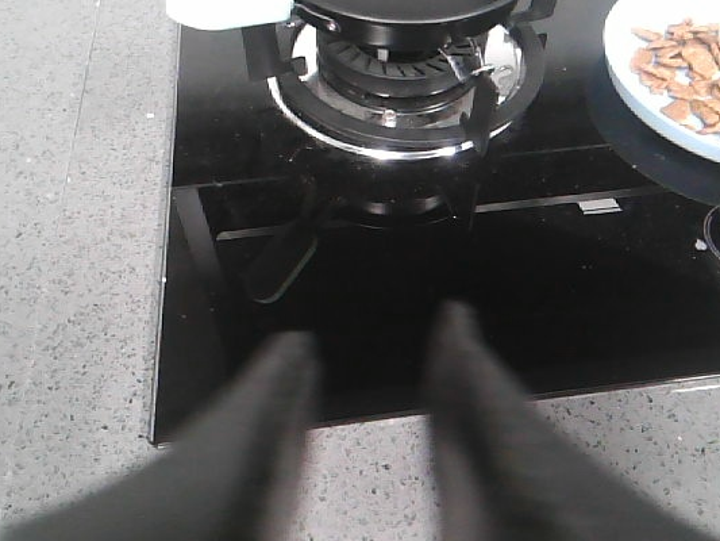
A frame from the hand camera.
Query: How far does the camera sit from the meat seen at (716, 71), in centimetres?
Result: 42.8 centimetres
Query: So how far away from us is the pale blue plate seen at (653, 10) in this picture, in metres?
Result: 0.456 metres
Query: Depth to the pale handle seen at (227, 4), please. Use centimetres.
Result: 28.8 centimetres
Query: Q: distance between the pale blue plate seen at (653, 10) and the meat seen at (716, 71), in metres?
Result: 0.066 metres
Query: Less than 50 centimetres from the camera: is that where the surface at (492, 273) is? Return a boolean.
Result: True
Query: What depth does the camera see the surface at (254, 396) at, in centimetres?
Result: 10.0 centimetres
